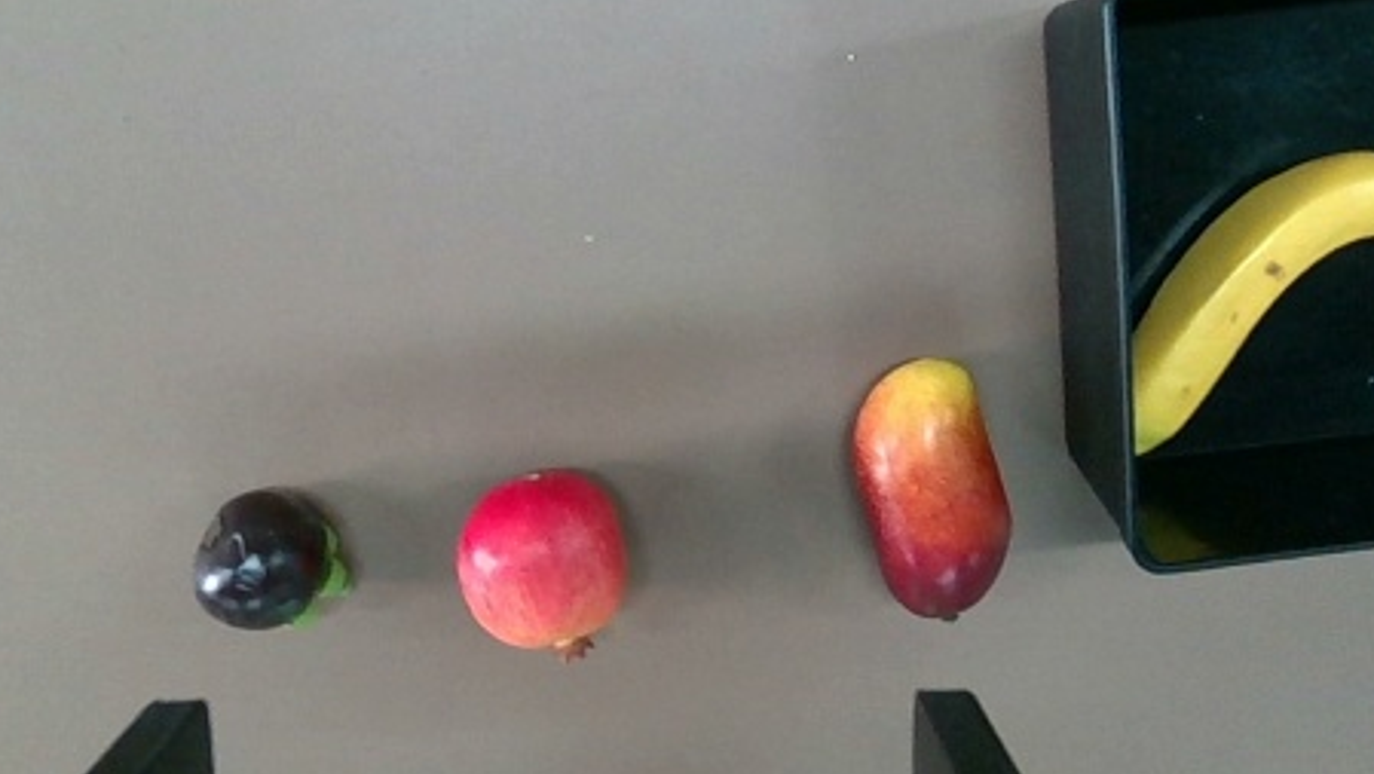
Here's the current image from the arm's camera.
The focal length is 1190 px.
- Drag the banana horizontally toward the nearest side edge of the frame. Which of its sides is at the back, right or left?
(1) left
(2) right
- (1)
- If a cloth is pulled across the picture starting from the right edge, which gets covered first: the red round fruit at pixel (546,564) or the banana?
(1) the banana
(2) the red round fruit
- (1)
